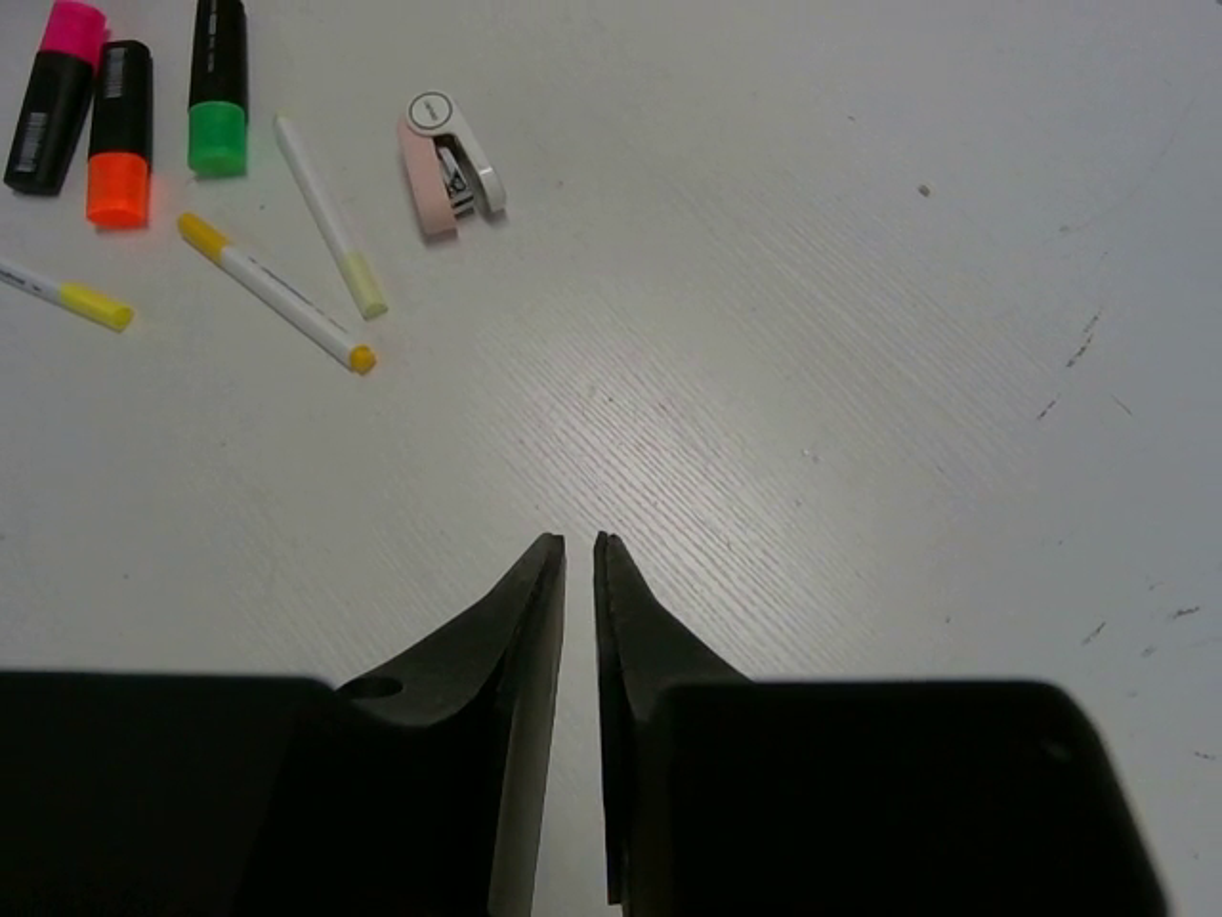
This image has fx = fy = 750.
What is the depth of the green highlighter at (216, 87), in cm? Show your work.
True size ≈ 2.6 cm
Edge pixels: (192, 87), (247, 89)
Apparent size = √((247 − 192)² + (89 − 87)²) = 55 px
Depth = focal length × true size ÷ apparent size = 750 × 2.6 ÷ 55 = 35.5 cm
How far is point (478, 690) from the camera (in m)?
0.075
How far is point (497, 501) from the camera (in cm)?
33.8
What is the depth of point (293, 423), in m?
0.345
